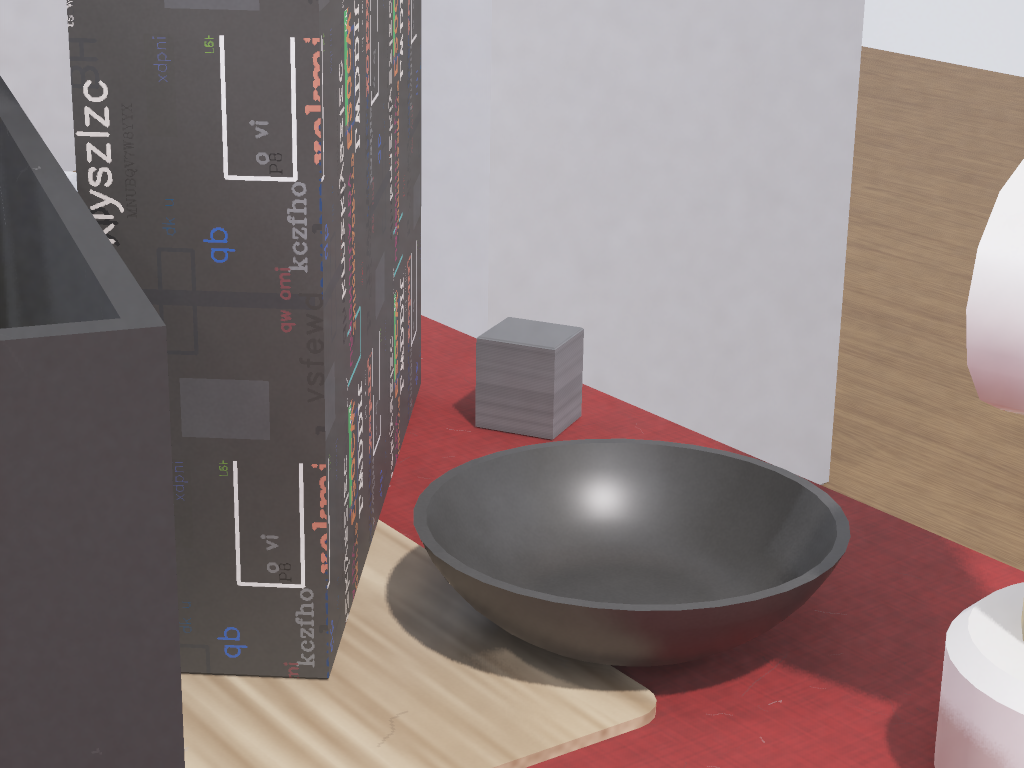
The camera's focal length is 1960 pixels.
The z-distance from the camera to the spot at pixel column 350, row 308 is 44.9 centimeters.
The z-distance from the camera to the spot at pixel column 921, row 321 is 340.8 centimeters.
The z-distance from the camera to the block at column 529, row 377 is 58.3 centimeters.
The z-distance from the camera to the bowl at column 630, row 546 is 49.3 centimeters.
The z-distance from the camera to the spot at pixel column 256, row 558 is 42.6 centimeters.
